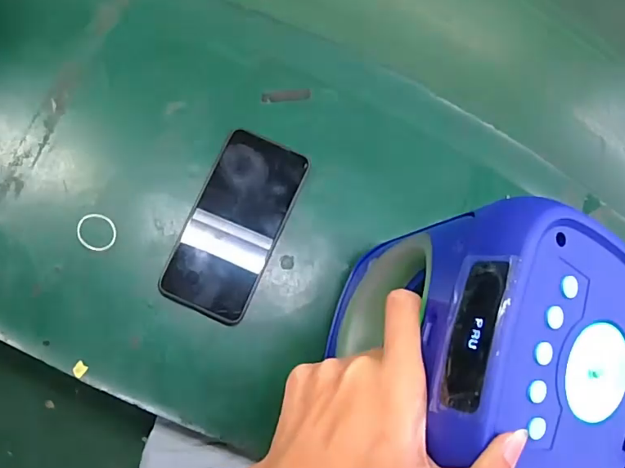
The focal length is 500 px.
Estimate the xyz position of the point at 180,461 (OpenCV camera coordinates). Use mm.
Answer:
(-157, 270, 540)

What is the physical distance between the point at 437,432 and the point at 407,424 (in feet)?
0.05

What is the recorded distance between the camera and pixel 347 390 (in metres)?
0.24

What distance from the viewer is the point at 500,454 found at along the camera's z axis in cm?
18.7

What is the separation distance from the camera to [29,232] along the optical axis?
15.98 inches

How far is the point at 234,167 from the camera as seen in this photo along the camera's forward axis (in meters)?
0.44

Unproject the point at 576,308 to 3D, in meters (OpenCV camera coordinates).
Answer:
(0.134, 0.033, 0.226)

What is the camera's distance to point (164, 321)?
0.42 meters

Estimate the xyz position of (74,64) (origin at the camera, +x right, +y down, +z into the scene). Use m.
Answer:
(-0.232, -0.177, 0.441)

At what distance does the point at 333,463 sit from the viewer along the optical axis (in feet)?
0.73

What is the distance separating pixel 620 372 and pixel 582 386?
3.3cm

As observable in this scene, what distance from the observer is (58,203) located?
0.42 m

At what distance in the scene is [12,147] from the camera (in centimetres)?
41.7

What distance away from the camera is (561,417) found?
0.709 ft

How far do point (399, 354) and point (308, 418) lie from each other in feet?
0.18

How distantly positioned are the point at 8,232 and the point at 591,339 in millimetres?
462
